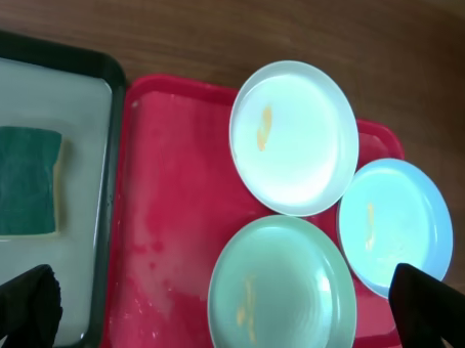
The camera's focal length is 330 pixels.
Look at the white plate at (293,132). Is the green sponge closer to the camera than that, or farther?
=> closer
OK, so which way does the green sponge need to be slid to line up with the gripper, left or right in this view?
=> right
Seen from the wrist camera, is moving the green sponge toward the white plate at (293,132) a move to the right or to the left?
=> right
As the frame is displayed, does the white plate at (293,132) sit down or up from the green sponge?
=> up
